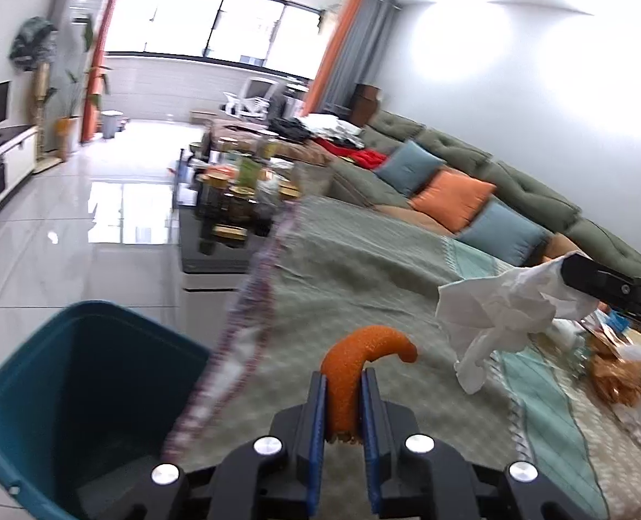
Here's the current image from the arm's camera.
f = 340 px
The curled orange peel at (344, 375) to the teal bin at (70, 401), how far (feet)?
Roughly 1.0 feet.
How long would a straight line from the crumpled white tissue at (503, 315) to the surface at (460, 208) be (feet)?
Roughly 6.1 feet.
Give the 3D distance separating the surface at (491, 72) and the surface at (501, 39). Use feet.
Roughly 1.2 feet.
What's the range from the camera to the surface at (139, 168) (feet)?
Roughly 8.0 feet.
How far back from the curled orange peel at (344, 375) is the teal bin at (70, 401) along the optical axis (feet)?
Roughly 0.5 feet.
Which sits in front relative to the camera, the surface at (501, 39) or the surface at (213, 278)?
The surface at (213, 278).
